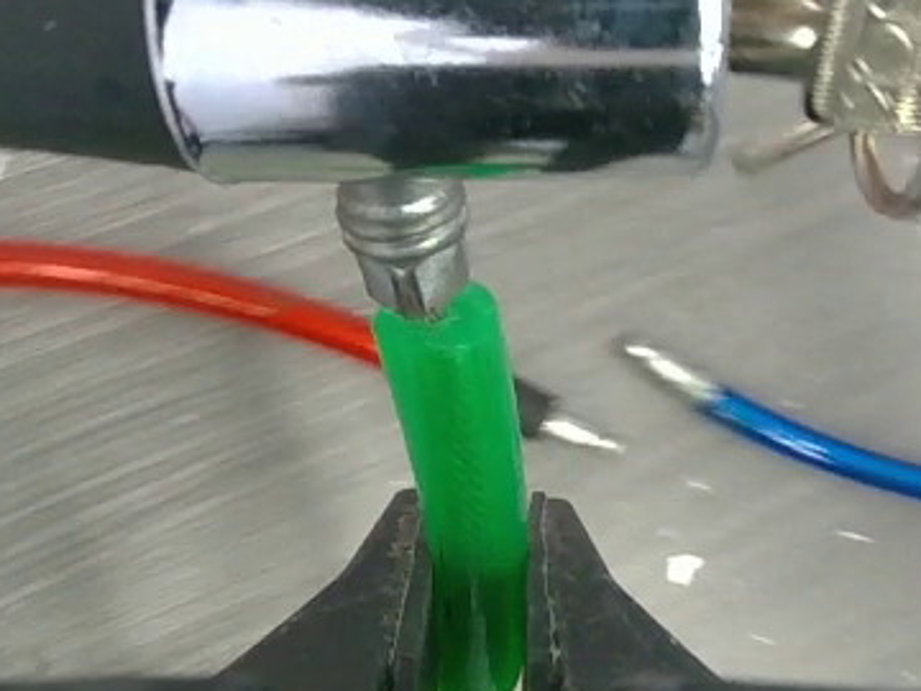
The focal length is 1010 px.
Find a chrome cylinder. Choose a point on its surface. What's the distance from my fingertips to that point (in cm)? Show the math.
Where the fingertips would meet: at (471, 517), depth ≈ 14.9 cm
Chrome cylinder: at (466, 26), depth ≈ 6.7 cm
Forward = object depth - fingertip depth = 6.7 - 14.9 = -8.2 cm
Right of the fingertips ≈ 0.1 cm
Down from the fingertips ≈ -4.2 cm
Total distance = √(forward² + right² + down²) = √((-8.2)² + 0.1² + (-4.2)²) = 9.2 cm
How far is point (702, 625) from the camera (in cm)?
32.8
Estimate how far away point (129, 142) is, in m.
0.076
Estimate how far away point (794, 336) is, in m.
0.343
